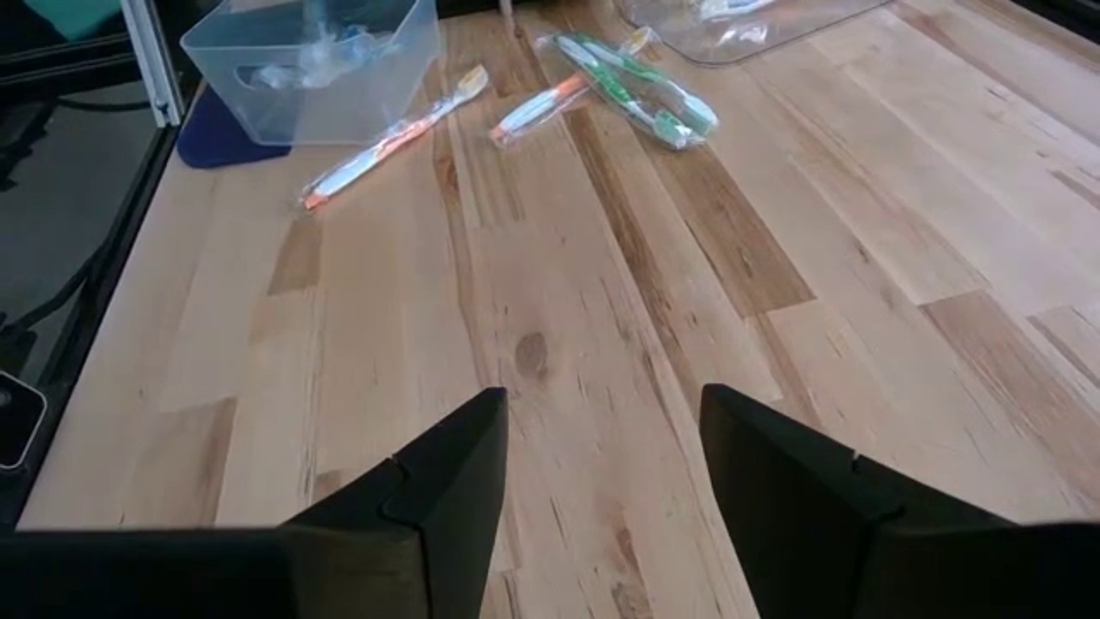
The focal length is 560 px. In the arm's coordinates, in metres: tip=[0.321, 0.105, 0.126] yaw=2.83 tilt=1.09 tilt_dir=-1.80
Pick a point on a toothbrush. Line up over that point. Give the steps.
Toothbrush: at (361, 164)
Spot straight below the gripper: (648, 594)
Offset right in the picture ≈ -0.178 m
Offset up in the picture ≈ 0.287 m
Picture right, in the arm's axes = (cos(yaw), sin(yaw)) = (cos(2.83), sin(2.83)) = (-0.952, 0.307)
Picture up, in the arm's axes = (-sin(yaw), cos(yaw)) = (-0.307, -0.952)
Move = offset right × picture right + offset up × picture up = -0.178 × (-0.952, 0.307) + 0.287 × (-0.307, -0.952) = (0.081, -0.328) m
New position = tip + move = (0.321, 0.105) + (0.081, -0.328) = (0.402, -0.223) m
Length of the move = √(0.081² + (-0.328)²) = 0.338 m
Already lined up (within 0.02 m)? 0.338 ≥ 0.02, so no
